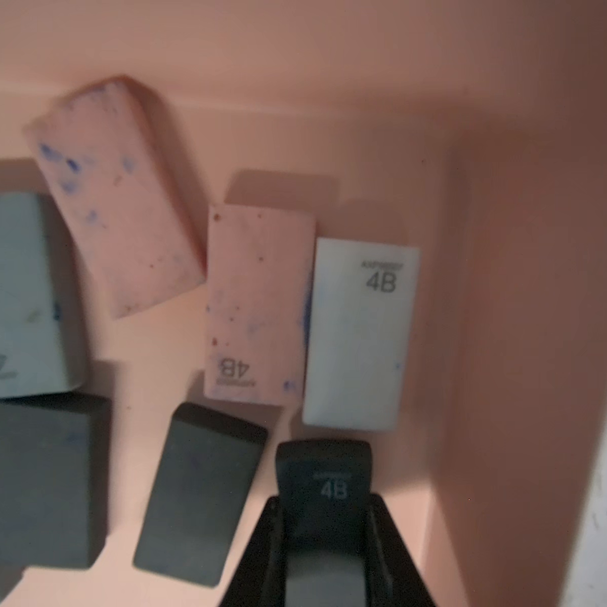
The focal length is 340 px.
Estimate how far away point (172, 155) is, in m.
0.08
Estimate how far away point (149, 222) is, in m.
0.08
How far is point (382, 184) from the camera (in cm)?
8.3
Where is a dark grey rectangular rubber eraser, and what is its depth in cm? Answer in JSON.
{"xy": [212, 445], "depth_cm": 8.5}
